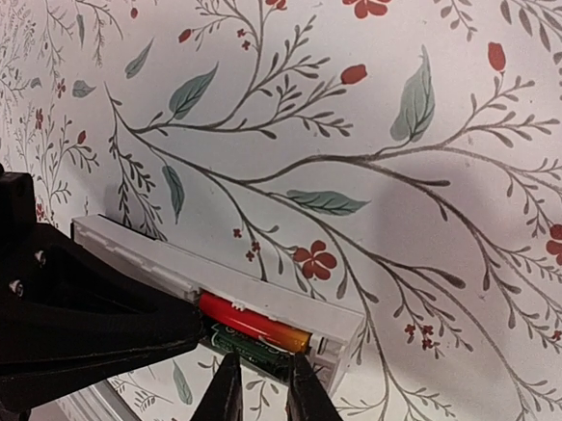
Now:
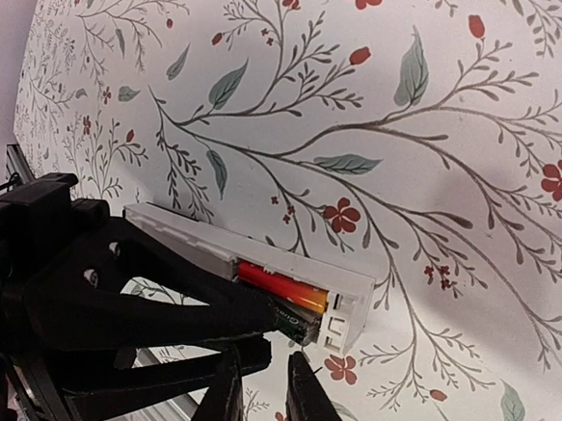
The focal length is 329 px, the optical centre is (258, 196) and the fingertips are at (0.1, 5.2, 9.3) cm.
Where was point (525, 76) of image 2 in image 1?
[545, 122]
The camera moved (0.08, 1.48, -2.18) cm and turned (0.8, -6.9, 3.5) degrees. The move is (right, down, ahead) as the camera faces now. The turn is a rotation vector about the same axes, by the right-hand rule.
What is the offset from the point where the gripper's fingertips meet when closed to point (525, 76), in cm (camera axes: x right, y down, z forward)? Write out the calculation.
Match in image 1: (545, 122)
Lens distortion: significant, but it mostly cancels in the depth
Without the rotation = (545, 122) rotated by (-0.8, 6.9, -3.5) degrees = (616, 97)
Disparity in x = 616 - 525 = 91 px
Pixels from centre = 616 - 258 = 358 px
Depth = (focal length * move right - pixels from centre * move ahead) / disparity = (329 * 0.08 - 358 * (-2.18)) / 91 = (26.32 - (-780.44)) / 91 = 806.76 / 91 = 8.9 cm
Right of the camera ≈ 9.9 cm
Down from the camera ≈ -4.4 cm
From the fingertips = (right, down, depth) - fingertips = (9.9, -4.4, 8.9) - (0.1, 5.2, 9.3) = (9.8, -9.6, -0.4) cm
Would the fingertips close on that exact spot? no
